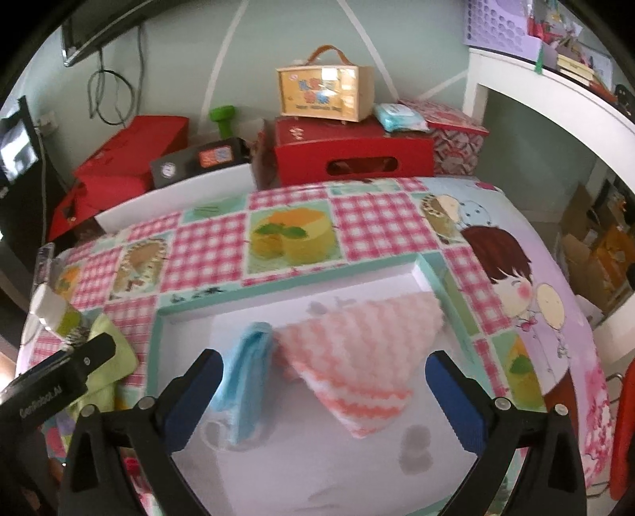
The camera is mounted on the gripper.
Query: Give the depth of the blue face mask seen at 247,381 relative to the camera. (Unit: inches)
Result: 6
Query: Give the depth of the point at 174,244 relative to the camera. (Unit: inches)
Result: 12
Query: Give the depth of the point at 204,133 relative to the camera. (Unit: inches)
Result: 22
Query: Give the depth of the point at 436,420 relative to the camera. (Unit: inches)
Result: 7
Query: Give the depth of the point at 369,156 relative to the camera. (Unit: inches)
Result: 17
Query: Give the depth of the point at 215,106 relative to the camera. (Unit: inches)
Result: 20
